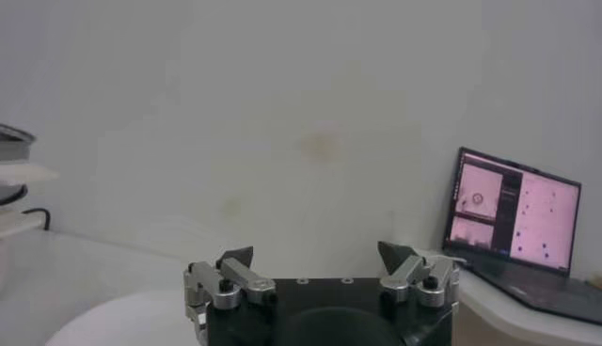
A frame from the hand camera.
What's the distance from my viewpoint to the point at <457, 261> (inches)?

It's about 25.0in away.

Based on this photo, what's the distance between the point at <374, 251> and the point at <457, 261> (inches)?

7.2in or so.

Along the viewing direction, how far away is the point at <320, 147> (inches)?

It's roughly 27.4in from the lens.

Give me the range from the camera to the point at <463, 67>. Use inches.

About 28.7in from the camera.

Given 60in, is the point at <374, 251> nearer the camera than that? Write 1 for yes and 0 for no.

1

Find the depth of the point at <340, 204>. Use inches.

Its depth is about 28.3in.

